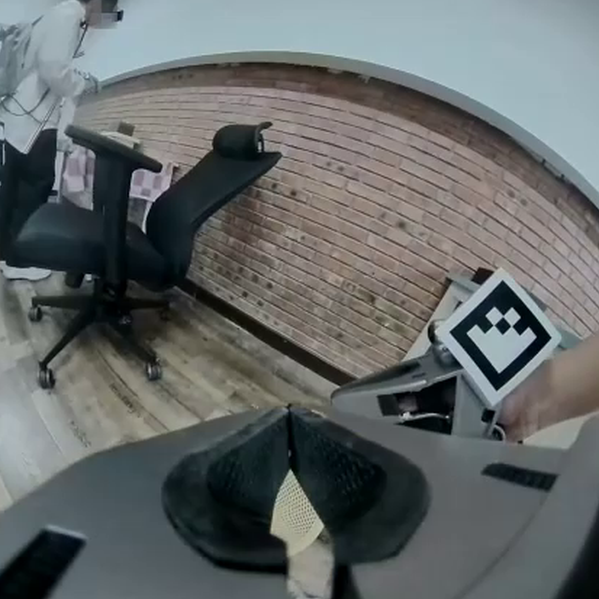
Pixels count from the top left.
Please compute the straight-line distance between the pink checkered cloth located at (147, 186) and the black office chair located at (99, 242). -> 0.801 m
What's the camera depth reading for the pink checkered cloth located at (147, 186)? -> 1.054 m
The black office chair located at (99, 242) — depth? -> 0.486 m
